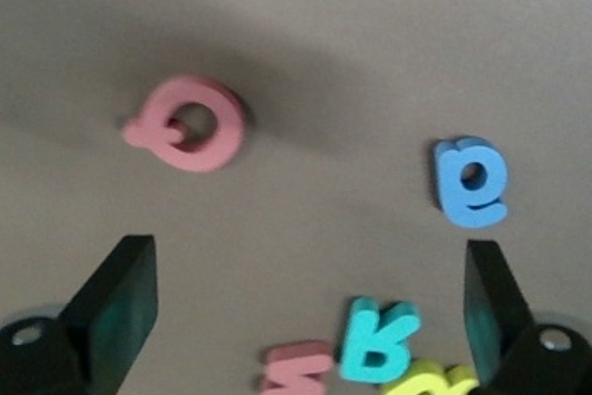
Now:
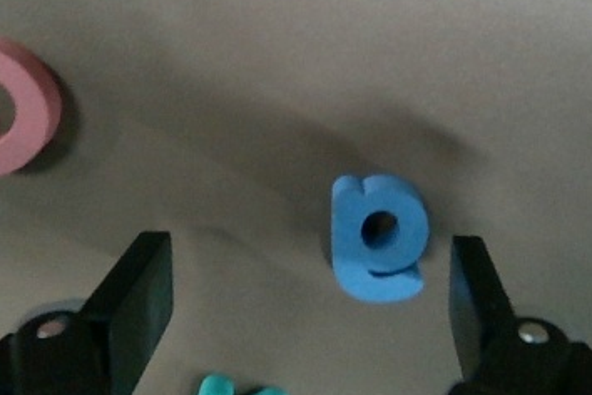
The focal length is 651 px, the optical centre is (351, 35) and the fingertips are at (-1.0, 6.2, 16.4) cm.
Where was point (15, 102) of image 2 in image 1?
[217, 120]
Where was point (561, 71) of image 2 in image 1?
[586, 49]
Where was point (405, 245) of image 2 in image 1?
[492, 185]
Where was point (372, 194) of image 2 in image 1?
[465, 151]
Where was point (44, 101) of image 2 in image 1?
[235, 117]
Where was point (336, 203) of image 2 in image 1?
[440, 160]
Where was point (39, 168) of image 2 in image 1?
[235, 162]
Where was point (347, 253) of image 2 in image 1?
[451, 195]
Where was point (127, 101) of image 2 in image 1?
[288, 109]
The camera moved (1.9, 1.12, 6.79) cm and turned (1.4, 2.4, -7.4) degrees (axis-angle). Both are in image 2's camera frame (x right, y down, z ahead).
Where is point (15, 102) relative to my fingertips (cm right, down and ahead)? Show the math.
Same point in image 1: (217, 120)
Lens distortion: small
With the camera's turn undone = (217, 120) rotated by (-1.4, -2.4, 7.4) degrees = (177, 117)
Shift in x = 177 - 15 = 162 px
Pixels from centre = 177 - 351 = -174 px
Depth = (focal length * move right - pixels from centre * move ahead) / shift = (651 * 1.9 - (-174) * 6.79) / 162 = (1236.9 - (-1181.46)) / 162 = 2418.36 / 162 = 14.9 cm
Right of the camera = (x - centre x) * depth / focal length = (15 - 351) * 14.9 / 651 = -7.7 cm
Down from the camera = (y - centre y) * depth / focal length = (102 - 35) * 14.9 / 651 = 1.5 cm
From the fingertips = (right, down, depth) - fingertips = (-7.7, 1.5, 14.9) - (-1.0, 6.2, 16.4) = (-6.7, -4.7, -1.5) cm
Between the fingers? no
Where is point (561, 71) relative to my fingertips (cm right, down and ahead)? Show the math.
Same point in image 1: (586, 49)
Lens distortion: small
With the camera's turn undone = (586, 49) rotated by (-1.4, -2.4, 7.4) degrees = (551, 93)
Shift in y = 93 - 71 = 22 px
Pixels from centre = 93 - 35 = 58 px
Depth = (focal length * move down - pixels from centre * move ahead) / shift = (651 * 1.12 - 58 * 6.79) / 22 = (729.12 - 393.82) / 22 = 335.3 / 22 = 15.2 cm
Right of the camera = (x - centre x) * depth / focal length = (561 - 351) * 15.2 / 651 = 4.9 cm
Down from the camera = (y - centre y) * depth / focal length = (71 - 35) * 15.2 / 651 = 0.8 cm
From the fingertips = (right, down, depth) - fingertips = (4.9, 0.8, 15.2) - (-1.0, 6.2, 16.4) = (5.9, -5.4, -1.2) cm
Between the fingers? no
